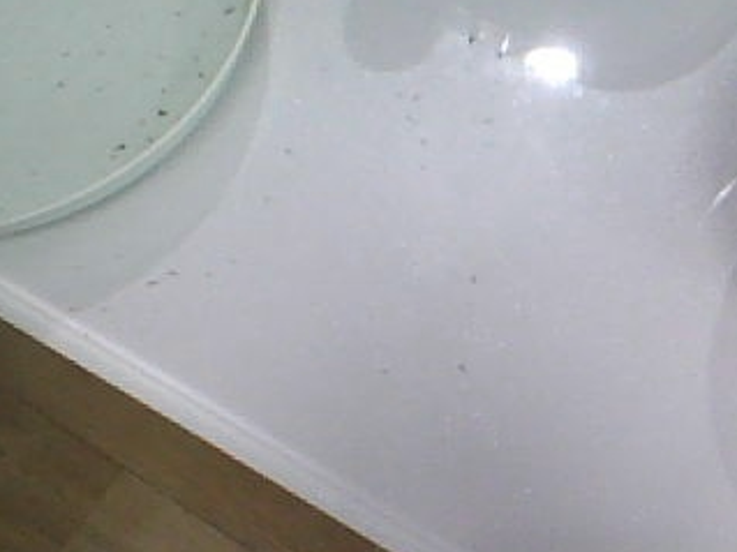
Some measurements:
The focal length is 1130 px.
the depth at the spot at column 292, row 414, in centimeters? Answer in a sentence.
The camera sees the spot at column 292, row 414 at a depth of 31.3 cm.

Between the spot at column 507, row 86 and the spot at column 608, row 500, what's closest to the camera? Answer in a sentence.
Depth-wise, of the spot at column 507, row 86 and the spot at column 608, row 500, the nearer is the spot at column 608, row 500.

How far back from the lens is the spot at column 460, row 426, in centimeters? Answer in a sentence.
By my estimate, the spot at column 460, row 426 is 30.7 cm from the camera.

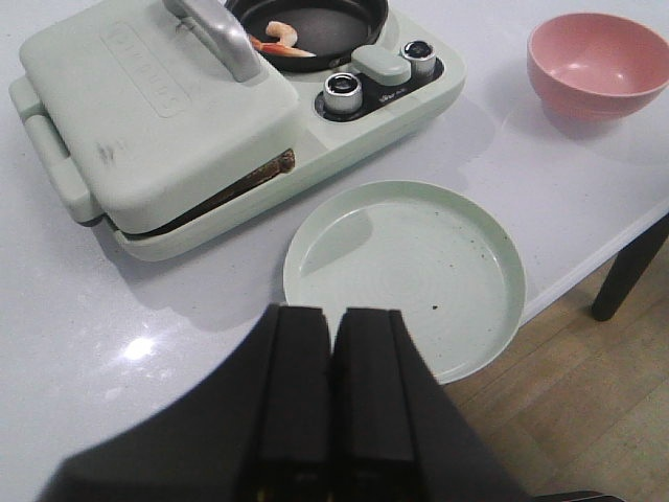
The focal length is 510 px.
the depth at the spot at column 386, row 93, in centimeters? Answer in a sentence.
The camera sees the spot at column 386, row 93 at a depth of 46.4 cm.

Between the spot at column 646, row 294 and the spot at column 38, row 198, what's closest to the camera? Answer in a sentence.
Depth-wise, of the spot at column 646, row 294 and the spot at column 38, row 198, the nearer is the spot at column 38, row 198.

How far back from the lens is the spot at column 180, row 234, in centimeters? Answer in a sentence.
By my estimate, the spot at column 180, row 234 is 38.4 cm from the camera.

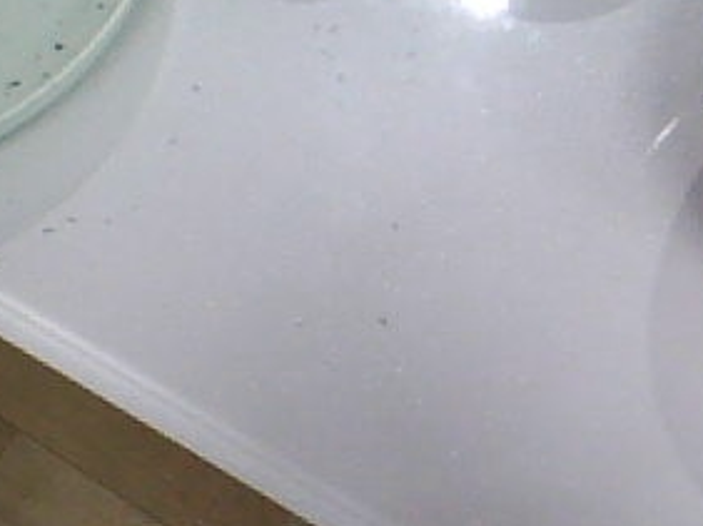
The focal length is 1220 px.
the depth at the spot at column 255, row 210, in centimeters? Answer in a sentence.
The camera sees the spot at column 255, row 210 at a depth of 32.8 cm.

How far back from the lens is the spot at column 46, row 168, in centimeters? Answer in a sentence.
By my estimate, the spot at column 46, row 168 is 33.4 cm from the camera.

